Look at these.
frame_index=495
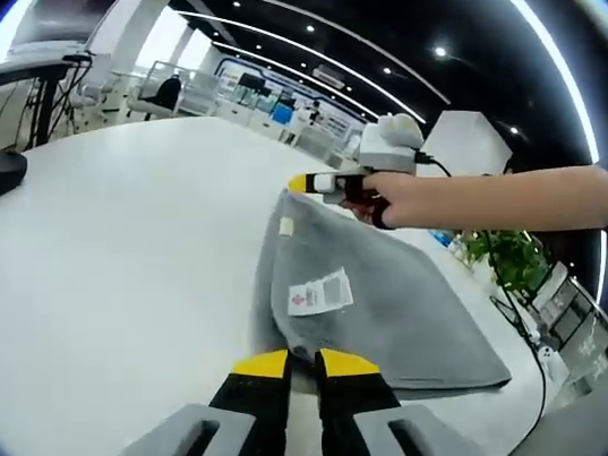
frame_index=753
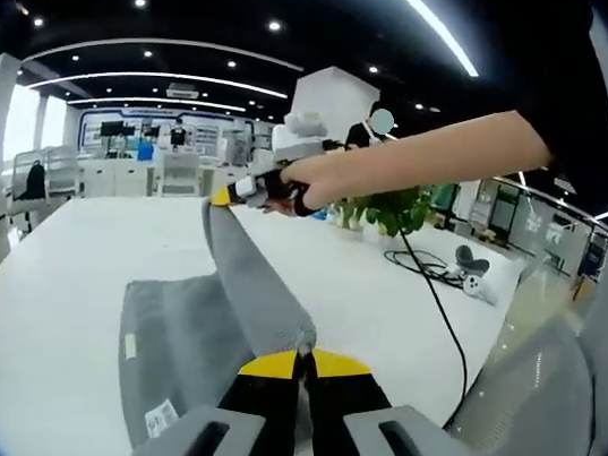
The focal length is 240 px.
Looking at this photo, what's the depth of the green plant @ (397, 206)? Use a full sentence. The distance from the camera to the green plant @ (397, 206) is 30.9 in.
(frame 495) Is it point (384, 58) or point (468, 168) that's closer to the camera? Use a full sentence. Of point (384, 58) and point (468, 168), nearest the camera position is point (468, 168).
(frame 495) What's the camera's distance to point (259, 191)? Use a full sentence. The camera is separated from point (259, 191) by 13.8 in.
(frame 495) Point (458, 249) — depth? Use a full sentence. Point (458, 249) has a depth from the camera of 35.5 in.
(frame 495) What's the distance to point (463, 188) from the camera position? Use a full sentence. The depth of point (463, 188) is 7.5 in.
